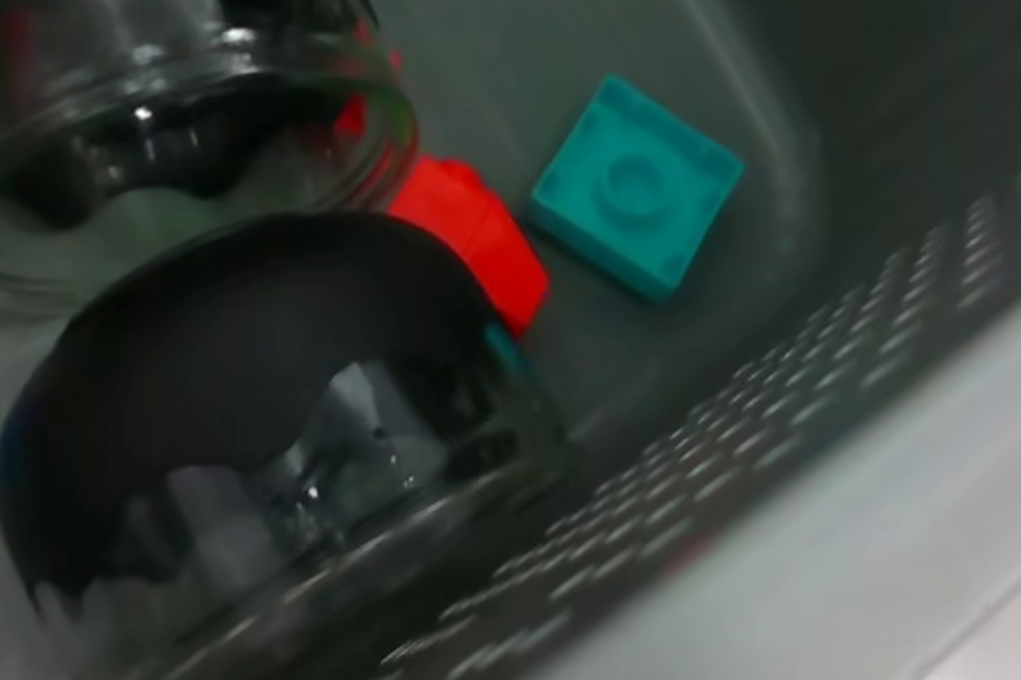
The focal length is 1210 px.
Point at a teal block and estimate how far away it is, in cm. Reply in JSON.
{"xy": [637, 186], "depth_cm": 23.3}
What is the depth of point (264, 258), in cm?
14.8
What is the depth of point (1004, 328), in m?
0.068
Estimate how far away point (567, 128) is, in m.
0.243
